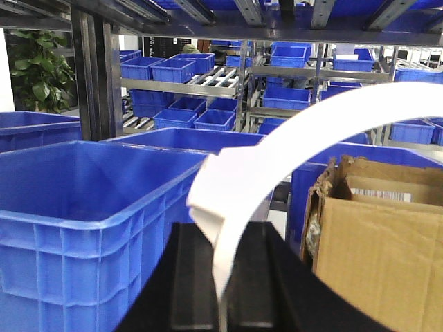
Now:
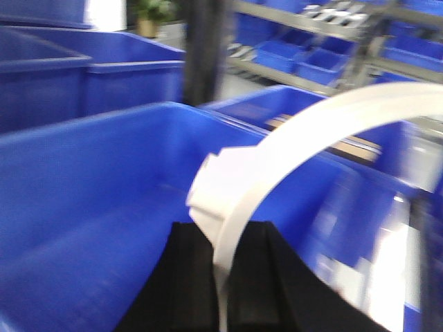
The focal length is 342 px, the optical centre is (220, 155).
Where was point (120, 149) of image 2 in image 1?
[35, 177]
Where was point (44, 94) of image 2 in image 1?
out of view
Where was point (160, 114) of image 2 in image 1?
[66, 150]
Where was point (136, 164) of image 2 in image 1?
[51, 192]
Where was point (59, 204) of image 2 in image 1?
out of view
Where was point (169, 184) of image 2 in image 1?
[84, 209]
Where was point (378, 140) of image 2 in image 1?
hidden
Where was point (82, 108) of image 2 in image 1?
out of view
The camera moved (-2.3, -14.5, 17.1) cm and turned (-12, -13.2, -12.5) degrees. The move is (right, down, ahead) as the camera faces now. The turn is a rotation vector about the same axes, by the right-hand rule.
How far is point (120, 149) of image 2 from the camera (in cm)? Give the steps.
In image 1: (35, 177)
Lens distortion: small
Without the rotation = (35, 177) rotated by (12, 13.2, 12.5) degrees = (131, 77)
Shift in y = 77 - 149 = -72 px
Pixels from centre = 77 - 155 = -78 px
Depth = (focal length * move down - pixels from centre * move ahead) / shift = (342 * (-14.5) - (-78) * 17.1) / (-72) = (-4959 - (-1333.8)) / (-72) = -3625.2 / (-72) = 50.3 cm
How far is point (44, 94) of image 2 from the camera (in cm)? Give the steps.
In image 1: out of view, so can't triangulate
Estimated depth ≈ 61.9 cm
